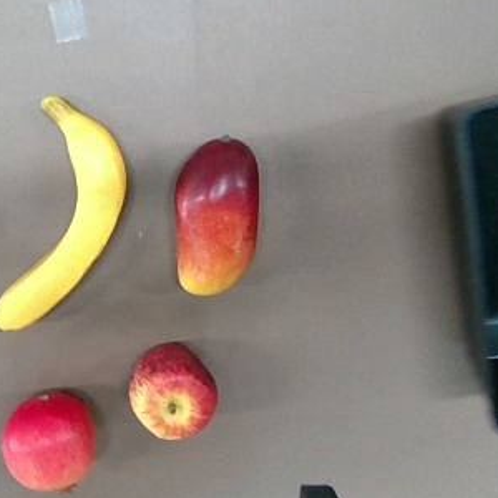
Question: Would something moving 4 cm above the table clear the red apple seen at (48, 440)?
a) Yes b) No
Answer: b)

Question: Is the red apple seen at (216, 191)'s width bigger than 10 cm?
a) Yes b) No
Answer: b)

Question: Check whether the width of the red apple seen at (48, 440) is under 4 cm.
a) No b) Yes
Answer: a)

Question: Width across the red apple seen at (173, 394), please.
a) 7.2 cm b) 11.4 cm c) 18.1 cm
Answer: a)

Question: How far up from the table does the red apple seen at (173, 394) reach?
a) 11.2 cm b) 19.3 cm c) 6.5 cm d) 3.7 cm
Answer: c)

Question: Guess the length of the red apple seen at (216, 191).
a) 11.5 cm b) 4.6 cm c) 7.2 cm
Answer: a)

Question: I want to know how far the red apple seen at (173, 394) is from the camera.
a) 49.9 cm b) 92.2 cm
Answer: a)

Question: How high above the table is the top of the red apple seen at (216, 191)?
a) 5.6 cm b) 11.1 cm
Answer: a)

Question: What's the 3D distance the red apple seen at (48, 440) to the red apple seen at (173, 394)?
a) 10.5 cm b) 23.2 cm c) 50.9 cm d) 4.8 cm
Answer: a)

